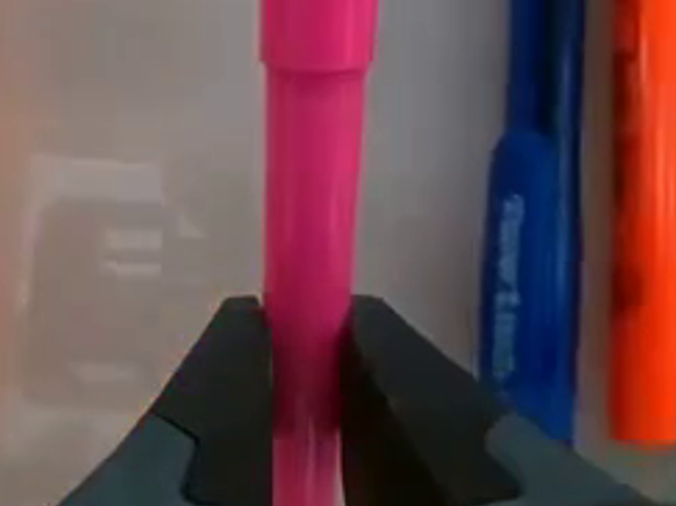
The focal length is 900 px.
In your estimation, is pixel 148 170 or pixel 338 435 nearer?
pixel 338 435

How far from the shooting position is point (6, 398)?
5.48 inches

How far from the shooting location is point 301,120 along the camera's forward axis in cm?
8.6

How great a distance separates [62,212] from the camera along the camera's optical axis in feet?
0.444

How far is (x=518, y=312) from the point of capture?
130 mm

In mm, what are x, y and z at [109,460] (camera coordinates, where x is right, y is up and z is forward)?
(-17, -15, 66)

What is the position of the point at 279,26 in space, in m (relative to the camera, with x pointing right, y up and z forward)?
(-0.006, 0.021, 0.083)

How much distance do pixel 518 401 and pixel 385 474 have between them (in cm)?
6.0

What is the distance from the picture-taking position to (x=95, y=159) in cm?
13.4

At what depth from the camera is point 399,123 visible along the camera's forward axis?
131mm

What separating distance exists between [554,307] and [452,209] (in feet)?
0.064

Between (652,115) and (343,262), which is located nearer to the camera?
(343,262)

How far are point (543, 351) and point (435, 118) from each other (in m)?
0.036

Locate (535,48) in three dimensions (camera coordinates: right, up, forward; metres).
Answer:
(0.027, 0.028, 0.125)

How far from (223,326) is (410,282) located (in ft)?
0.152

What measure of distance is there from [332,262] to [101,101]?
0.059 meters

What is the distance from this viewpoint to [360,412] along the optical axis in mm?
84

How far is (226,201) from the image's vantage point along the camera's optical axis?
13.4cm

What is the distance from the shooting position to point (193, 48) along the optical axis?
130mm

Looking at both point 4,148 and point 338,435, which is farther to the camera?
point 4,148

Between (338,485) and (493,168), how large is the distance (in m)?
0.055
